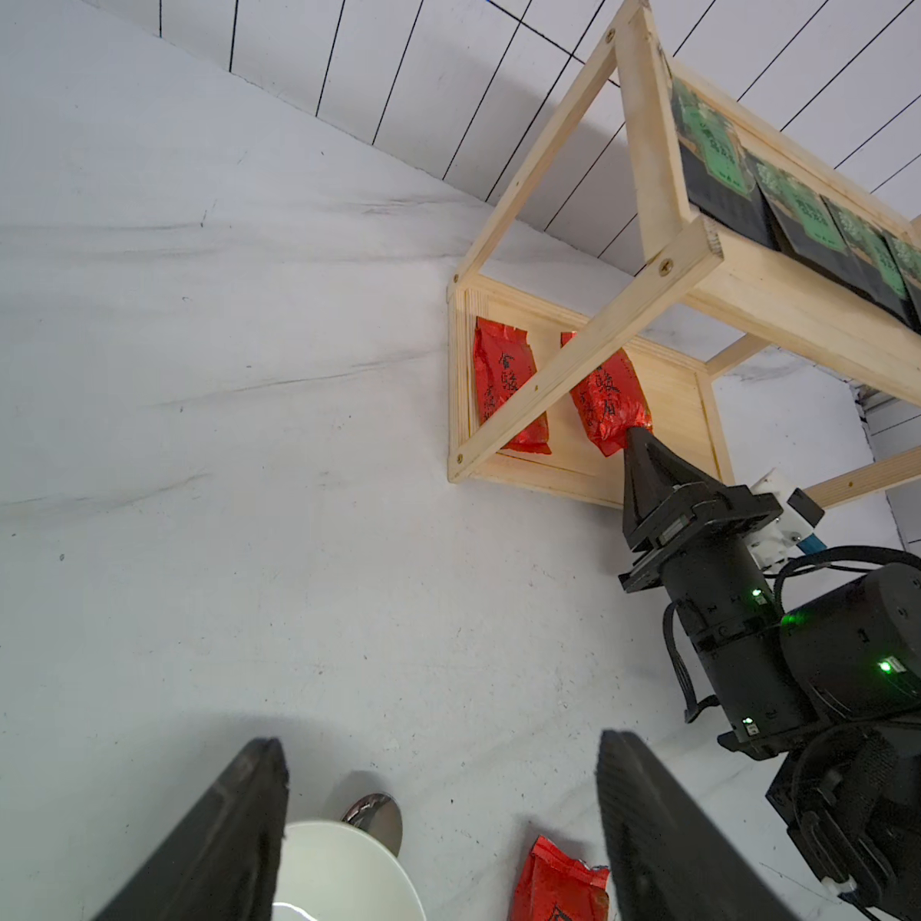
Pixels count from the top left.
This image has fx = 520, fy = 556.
(1) To extend this photo's scene beyond the red pouch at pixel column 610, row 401, continuing away from the gripper, should I add canvas on the left or right edge?
Solution: right
(2) If the camera were level and pointing due north, would the red pouch be toward the west or east?
Solution: east
